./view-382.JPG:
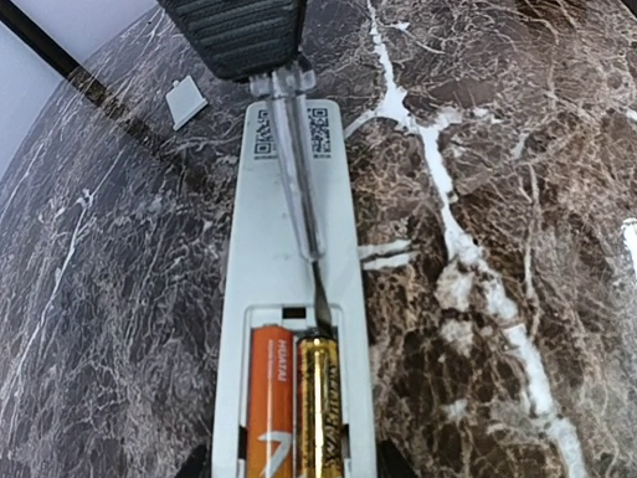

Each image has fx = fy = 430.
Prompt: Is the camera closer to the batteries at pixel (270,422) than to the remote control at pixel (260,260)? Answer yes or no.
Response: Yes

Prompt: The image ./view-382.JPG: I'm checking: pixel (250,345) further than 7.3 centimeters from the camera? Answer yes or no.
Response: Yes

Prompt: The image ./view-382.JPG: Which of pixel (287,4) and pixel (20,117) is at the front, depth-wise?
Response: Pixel (287,4)

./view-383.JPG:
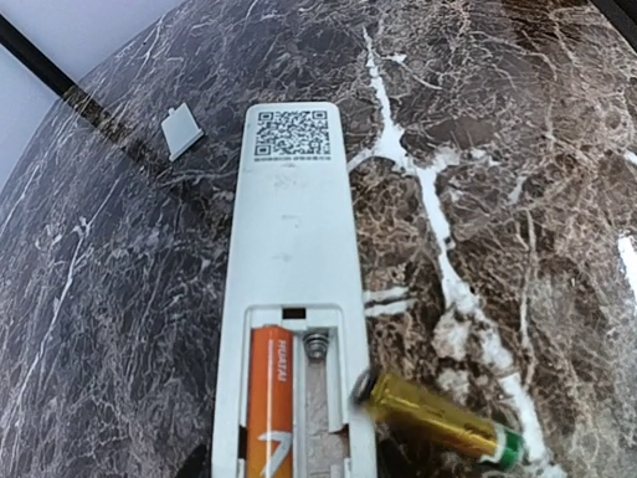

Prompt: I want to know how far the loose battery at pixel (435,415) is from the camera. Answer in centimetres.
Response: 8.4 centimeters

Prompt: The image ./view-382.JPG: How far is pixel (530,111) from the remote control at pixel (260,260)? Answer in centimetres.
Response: 10.3 centimeters

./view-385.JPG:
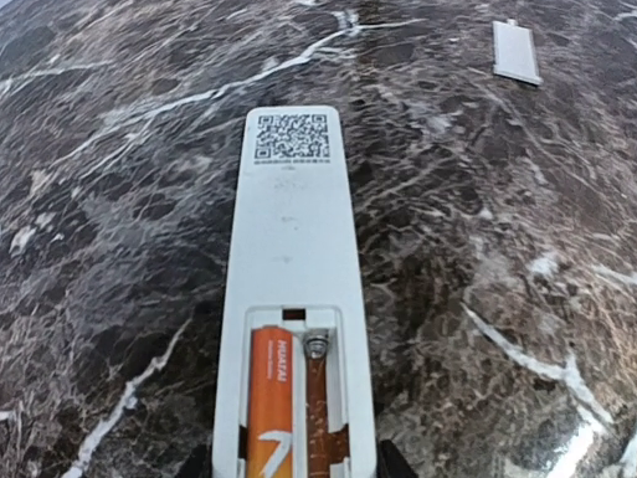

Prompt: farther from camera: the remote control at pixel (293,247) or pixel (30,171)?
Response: Pixel (30,171)

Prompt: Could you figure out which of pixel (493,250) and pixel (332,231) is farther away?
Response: Pixel (493,250)

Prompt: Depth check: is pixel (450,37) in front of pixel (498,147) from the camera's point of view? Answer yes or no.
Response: No

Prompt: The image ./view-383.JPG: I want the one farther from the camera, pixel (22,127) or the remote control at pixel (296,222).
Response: Pixel (22,127)

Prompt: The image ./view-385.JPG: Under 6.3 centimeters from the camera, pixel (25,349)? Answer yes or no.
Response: No

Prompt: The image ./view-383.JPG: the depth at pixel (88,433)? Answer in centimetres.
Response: 16.4 centimeters

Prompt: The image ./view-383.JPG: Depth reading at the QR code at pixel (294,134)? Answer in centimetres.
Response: 14.4 centimeters

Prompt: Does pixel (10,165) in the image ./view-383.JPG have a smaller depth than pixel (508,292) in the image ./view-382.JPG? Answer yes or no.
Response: No

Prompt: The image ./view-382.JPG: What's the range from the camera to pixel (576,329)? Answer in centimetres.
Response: 9.2 centimeters

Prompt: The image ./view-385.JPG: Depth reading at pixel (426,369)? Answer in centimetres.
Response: 13.2 centimeters

